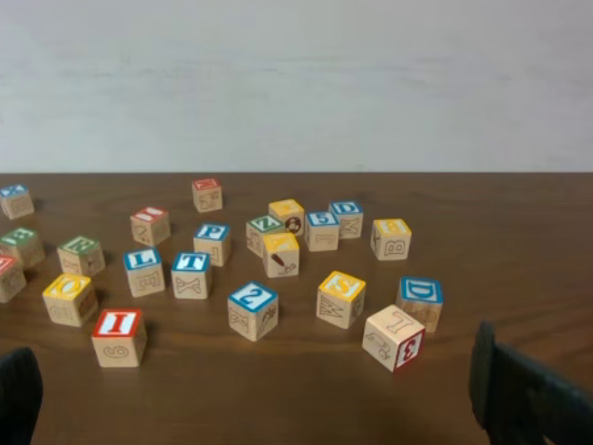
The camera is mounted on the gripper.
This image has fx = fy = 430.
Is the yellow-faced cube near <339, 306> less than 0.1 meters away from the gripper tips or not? No.
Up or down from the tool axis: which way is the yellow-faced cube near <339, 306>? Down.
